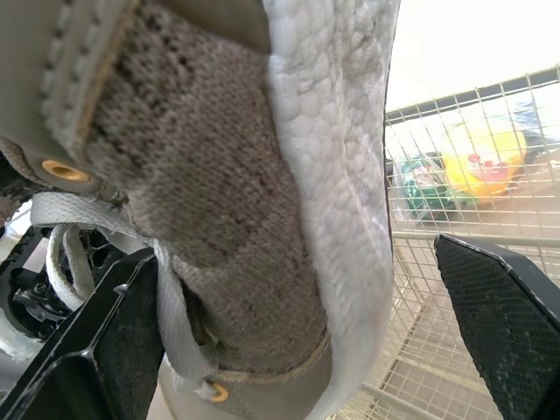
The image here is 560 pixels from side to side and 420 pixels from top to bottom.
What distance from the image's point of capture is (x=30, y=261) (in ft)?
0.49

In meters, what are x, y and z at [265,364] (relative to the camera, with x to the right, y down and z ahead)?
(-0.003, 0.039, 0.087)

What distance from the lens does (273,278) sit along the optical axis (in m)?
0.07

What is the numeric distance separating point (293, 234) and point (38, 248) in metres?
0.14

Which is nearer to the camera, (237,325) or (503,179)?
(237,325)

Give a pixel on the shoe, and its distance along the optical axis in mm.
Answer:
(262, 174), 64 mm

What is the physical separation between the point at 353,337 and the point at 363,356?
1.1cm

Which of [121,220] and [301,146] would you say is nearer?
[301,146]

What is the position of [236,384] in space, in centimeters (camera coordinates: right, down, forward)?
(-1.2, 4.8, 9.5)

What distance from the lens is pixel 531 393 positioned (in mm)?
65

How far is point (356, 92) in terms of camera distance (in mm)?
82

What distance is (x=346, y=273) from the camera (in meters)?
0.08

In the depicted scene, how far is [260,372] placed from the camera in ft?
0.29

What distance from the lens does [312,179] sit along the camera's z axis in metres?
0.07

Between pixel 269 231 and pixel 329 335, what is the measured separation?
0.04 m

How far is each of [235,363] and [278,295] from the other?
1.09 inches

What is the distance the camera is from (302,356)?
0.281ft
